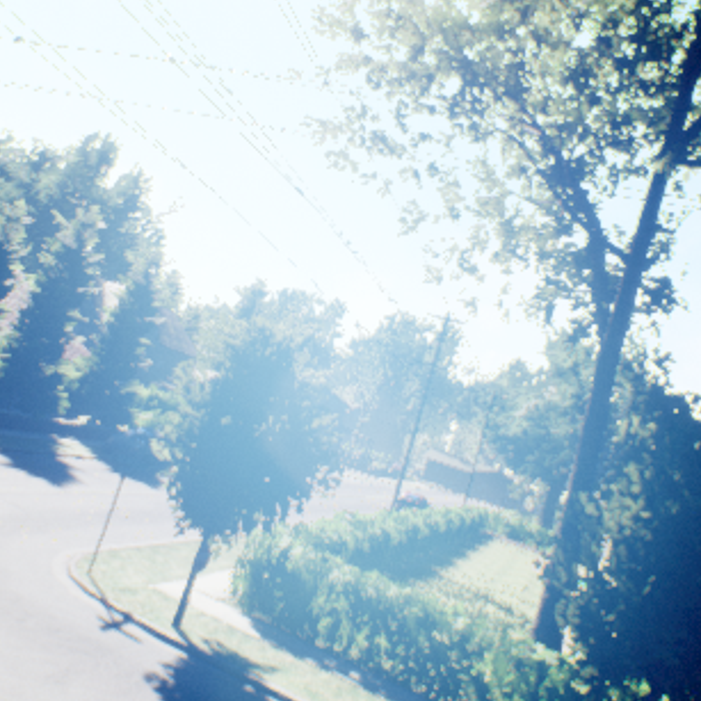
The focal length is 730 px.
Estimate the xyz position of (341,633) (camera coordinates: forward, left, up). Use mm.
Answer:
(16242, 292, -5772)

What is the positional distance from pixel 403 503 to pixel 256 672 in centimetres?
4463

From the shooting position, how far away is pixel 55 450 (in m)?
29.8

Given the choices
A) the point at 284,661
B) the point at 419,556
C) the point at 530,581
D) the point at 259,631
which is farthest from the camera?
the point at 530,581

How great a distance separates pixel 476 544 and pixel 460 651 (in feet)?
127

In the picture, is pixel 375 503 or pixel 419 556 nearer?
pixel 419 556

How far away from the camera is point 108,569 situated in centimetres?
1649

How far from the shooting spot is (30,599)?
43.8ft

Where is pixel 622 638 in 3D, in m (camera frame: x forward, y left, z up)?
(12.31, -4.11, -4.31)

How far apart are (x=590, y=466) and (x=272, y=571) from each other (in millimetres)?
8013

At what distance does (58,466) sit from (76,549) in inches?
416

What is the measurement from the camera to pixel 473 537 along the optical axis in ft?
191

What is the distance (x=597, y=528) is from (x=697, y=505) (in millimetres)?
1545

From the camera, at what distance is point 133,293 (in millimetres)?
39702

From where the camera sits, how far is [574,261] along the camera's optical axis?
20.5 m

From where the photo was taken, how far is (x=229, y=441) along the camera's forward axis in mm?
13848

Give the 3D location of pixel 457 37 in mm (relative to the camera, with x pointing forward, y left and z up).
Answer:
(18600, -2775, 8335)

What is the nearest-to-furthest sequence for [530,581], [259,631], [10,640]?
[10,640]
[259,631]
[530,581]

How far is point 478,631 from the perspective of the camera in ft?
51.8

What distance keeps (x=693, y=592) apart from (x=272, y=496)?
7.10 m

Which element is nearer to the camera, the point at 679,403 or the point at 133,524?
the point at 679,403

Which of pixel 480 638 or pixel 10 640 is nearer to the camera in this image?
pixel 10 640

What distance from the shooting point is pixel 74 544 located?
1784 cm
